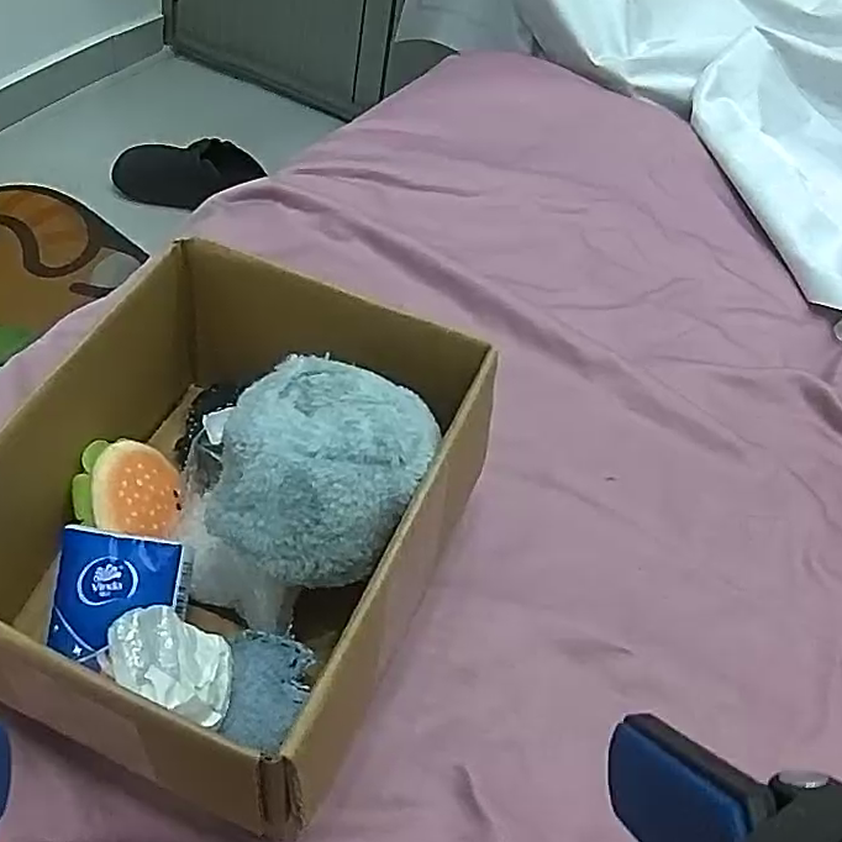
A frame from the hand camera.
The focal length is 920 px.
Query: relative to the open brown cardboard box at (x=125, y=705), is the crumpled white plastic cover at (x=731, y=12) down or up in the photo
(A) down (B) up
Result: (B)
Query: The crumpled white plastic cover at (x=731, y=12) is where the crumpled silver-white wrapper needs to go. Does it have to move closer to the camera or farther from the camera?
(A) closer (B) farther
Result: (B)
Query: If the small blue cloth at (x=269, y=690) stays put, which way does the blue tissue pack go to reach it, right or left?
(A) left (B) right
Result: (B)
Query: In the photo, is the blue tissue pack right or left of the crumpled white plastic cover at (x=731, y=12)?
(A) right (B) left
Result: (B)
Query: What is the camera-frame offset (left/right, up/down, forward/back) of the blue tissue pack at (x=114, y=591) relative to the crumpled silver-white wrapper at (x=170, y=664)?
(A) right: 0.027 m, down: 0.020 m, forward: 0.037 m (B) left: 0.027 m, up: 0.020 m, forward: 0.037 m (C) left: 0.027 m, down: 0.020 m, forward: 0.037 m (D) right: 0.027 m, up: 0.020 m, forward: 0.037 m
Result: (B)
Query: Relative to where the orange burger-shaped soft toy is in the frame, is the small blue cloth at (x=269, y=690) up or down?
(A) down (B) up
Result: (A)
